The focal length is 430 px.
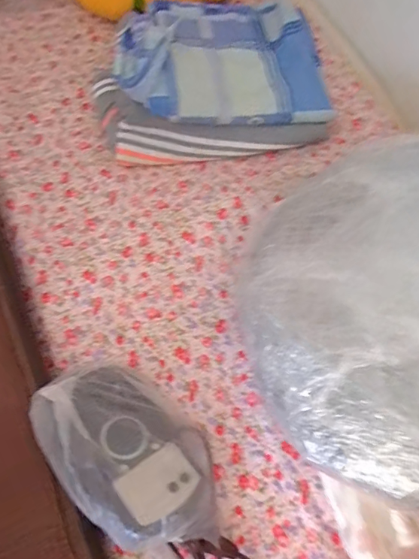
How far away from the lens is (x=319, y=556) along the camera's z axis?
45.5cm

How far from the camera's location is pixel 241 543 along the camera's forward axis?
46.0 cm

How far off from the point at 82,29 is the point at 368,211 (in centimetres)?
66.2

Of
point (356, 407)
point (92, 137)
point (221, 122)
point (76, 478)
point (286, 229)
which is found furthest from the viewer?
point (92, 137)

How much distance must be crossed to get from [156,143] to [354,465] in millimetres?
517

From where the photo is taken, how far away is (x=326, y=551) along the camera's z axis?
1.501 feet

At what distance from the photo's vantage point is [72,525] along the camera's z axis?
0.437 m

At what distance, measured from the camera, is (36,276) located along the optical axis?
23.65 inches

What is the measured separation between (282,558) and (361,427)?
0.205 metres

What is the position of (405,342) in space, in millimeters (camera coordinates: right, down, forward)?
(175, 56, 378)

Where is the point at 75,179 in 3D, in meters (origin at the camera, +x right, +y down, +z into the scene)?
(-0.210, -0.156, 0.682)

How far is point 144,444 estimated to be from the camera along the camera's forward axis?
46.2 cm

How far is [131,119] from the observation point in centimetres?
64.9

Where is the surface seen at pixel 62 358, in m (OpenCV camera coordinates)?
(-0.190, 0.103, 0.552)

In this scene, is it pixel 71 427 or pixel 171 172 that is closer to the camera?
pixel 71 427

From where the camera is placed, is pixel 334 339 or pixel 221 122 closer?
pixel 334 339

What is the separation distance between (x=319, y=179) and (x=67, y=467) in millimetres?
432

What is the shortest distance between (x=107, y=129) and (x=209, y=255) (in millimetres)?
276

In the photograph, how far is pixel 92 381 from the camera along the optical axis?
1.626 feet

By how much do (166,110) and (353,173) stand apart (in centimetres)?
27.4

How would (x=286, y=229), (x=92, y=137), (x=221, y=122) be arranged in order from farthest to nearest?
(x=92, y=137)
(x=221, y=122)
(x=286, y=229)

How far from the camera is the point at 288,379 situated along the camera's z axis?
407 millimetres

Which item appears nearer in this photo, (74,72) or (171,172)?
(171,172)
